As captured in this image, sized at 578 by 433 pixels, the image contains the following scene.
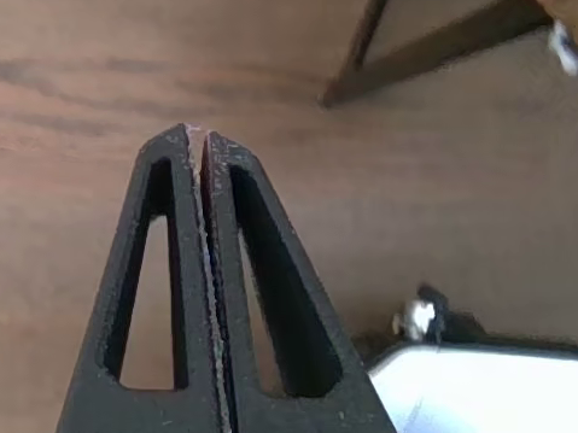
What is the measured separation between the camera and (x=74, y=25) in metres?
0.751

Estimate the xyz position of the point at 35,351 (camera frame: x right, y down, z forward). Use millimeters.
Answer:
(-253, 135, 761)

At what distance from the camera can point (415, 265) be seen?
2.804 ft

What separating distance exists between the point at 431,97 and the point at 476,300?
0.217 m

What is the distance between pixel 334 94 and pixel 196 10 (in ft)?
0.532

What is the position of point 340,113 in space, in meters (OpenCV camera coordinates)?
(0.049, -0.106, 0.827)

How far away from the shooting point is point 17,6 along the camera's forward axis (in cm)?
73.5

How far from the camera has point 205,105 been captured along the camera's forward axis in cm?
79.2

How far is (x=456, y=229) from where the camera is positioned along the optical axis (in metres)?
0.865

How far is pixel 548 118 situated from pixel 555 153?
3.7cm

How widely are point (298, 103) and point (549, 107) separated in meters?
0.267

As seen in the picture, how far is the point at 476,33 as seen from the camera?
1.684 feet

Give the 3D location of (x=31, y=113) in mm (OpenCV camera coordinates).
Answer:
(-253, -101, 743)

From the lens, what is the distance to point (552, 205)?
891 mm

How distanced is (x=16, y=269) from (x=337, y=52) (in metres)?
0.392

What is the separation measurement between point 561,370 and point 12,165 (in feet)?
1.649

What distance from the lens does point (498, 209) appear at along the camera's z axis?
87.6 centimetres

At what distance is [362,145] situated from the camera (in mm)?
835
